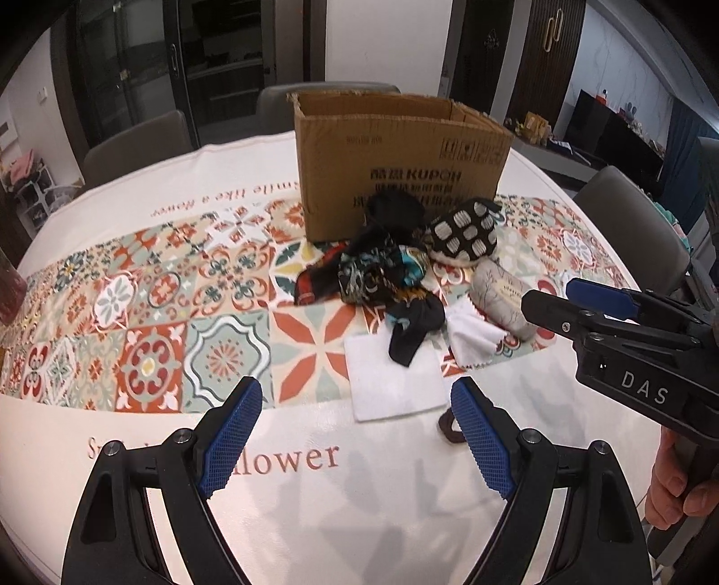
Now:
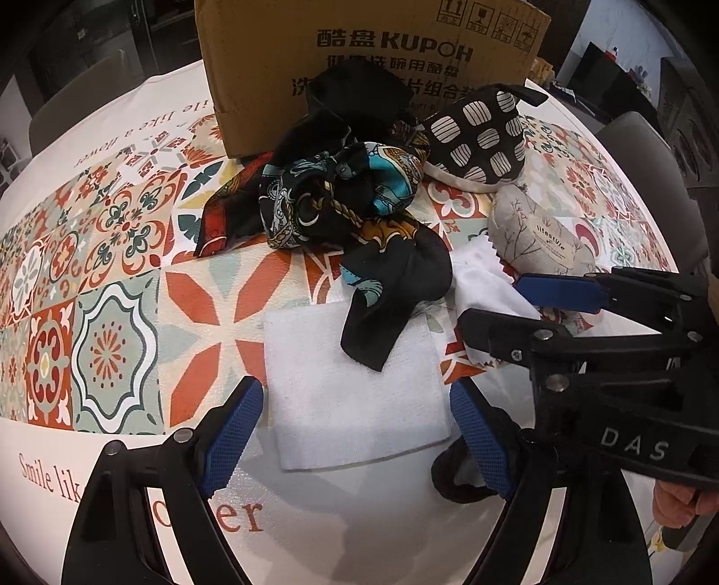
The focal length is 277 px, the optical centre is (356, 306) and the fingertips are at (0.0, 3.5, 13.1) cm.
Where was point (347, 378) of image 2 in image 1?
[391, 371]
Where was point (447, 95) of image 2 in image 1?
[445, 203]
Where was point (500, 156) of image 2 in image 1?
[478, 242]
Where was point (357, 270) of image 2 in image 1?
[396, 314]
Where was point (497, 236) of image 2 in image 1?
[474, 294]
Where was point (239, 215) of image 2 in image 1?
[322, 281]
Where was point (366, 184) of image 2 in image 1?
[400, 269]
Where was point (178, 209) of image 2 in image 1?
[274, 272]
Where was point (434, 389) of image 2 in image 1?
[437, 378]
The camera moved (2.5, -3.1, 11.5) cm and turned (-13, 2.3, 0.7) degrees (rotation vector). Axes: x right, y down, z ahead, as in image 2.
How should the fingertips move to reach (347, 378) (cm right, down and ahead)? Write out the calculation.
In image 1: (391, 371)
Lens distortion: small
With the camera's turn undone = (391, 371) rotated by (13, -2.3, -0.7) degrees = (379, 307)
Parallax in y = 307 - 378 = -71 px
Pixels from centre = 307 - 306 = 1 px
Depth = (focal length × move down - pixels from centre × move ahead) / parallax = (277 × (-3.1) - 1 × 11.5) / (-71) = (-858.7 - 11.5) / (-71) = -870.2 / (-71) = 12.3 cm
Right of the camera = (x - centre x) × depth / focal length = (347 - 356) × 12.3 / 277 = -0.4 cm
Down from the camera = (y - centre y) × depth / focal length = (378 - 306) × 12.3 / 277 = 3.2 cm
From the fingertips = (right, down, depth) - fingertips = (-0.4, 3.2, 12.3) - (0.0, 3.5, 13.1) = (-0.4, -0.3, -0.8) cm
Would the fingertips close on that exact spot? yes
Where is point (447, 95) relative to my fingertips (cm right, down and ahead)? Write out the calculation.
In image 1: (445, 203)
Lens distortion: too large to triangulate
Estimated depth ≈ 15.0 cm
Right of the camera ≈ 6.6 cm
Down from the camera ≈ -15.3 cm
From the fingertips = (right, down, depth) - fingertips = (6.6, -15.3, 15.0) - (0.0, 3.5, 13.1) = (6.6, -18.8, 1.9) cm
Would the fingertips close on that exact spot? no
